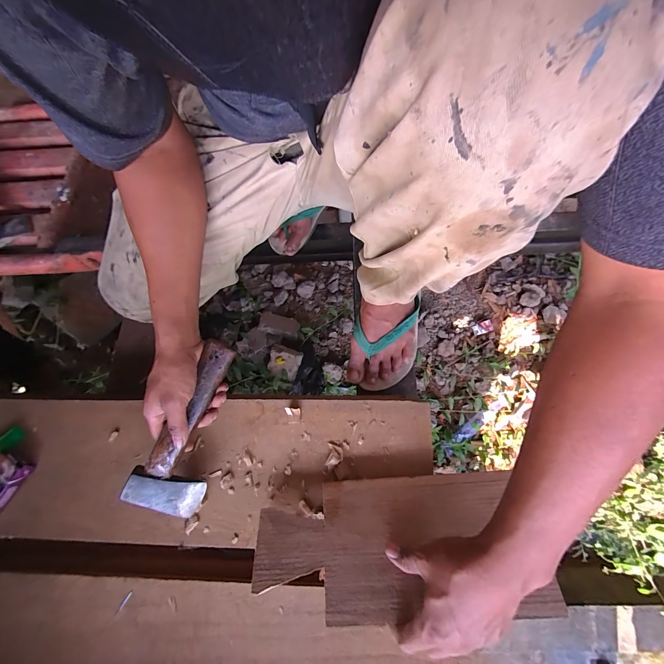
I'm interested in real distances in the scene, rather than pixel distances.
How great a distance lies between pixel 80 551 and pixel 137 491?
360mm

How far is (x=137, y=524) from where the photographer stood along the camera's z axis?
41.5 centimetres

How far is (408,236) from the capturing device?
222 mm

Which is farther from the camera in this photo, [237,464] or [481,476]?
[237,464]

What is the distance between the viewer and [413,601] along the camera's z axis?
318 mm

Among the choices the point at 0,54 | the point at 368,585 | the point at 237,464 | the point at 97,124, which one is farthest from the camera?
the point at 237,464

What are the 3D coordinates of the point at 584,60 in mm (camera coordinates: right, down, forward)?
(84, -90, 99)

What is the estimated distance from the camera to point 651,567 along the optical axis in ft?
4.24

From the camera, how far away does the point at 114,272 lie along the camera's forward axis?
0.45 meters

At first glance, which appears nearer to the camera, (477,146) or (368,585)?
(477,146)

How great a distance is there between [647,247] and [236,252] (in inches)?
17.48

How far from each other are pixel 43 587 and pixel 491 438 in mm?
1537

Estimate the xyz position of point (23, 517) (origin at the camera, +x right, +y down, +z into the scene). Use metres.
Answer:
(-0.442, 0.266, 0.426)

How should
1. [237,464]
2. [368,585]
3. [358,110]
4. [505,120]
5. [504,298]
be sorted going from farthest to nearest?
[504,298] > [237,464] > [368,585] > [358,110] > [505,120]

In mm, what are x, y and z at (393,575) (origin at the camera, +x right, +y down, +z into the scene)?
(68, 271, 331)

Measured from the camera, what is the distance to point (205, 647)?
13.91 inches

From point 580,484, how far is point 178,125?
1.740 ft

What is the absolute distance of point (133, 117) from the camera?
284 mm

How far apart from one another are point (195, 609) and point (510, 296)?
5.230 feet

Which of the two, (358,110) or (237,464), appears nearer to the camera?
(358,110)

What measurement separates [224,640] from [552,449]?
427 mm

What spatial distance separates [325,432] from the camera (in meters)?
0.44

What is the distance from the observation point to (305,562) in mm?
348
